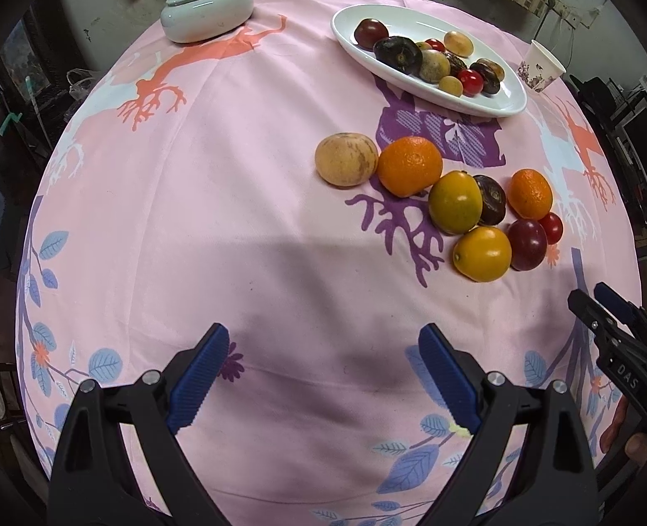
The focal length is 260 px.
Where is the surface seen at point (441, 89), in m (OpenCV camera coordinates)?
(0.117, -0.170, 0.189)

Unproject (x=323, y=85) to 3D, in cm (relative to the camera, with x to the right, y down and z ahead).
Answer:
(0.0, -16.5, 19.6)

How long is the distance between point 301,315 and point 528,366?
0.192m

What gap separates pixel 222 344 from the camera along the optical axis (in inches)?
4.22

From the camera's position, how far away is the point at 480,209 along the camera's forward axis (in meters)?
0.143

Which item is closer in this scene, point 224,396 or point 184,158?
point 224,396

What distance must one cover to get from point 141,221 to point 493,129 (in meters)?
0.342

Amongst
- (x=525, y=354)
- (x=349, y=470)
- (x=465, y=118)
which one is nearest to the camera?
(x=349, y=470)

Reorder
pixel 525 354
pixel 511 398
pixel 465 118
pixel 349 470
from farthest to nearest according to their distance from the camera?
pixel 465 118
pixel 525 354
pixel 349 470
pixel 511 398

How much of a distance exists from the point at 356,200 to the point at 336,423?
0.147 meters

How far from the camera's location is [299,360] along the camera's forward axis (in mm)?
144

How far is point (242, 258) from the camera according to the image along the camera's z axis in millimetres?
156

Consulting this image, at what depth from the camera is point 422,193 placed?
17.5 centimetres

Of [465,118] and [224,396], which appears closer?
[224,396]

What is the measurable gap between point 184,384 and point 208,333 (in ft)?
0.107

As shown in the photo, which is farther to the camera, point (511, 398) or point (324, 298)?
point (324, 298)

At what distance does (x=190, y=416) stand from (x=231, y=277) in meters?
0.096

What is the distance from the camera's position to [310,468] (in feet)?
0.412

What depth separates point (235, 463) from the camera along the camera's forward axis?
123mm

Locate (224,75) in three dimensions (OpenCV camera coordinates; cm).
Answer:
(-10.2, -19.2, 19.5)

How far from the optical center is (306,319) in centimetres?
15.1

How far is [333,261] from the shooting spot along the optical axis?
160 millimetres

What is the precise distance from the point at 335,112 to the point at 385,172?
3.28 inches
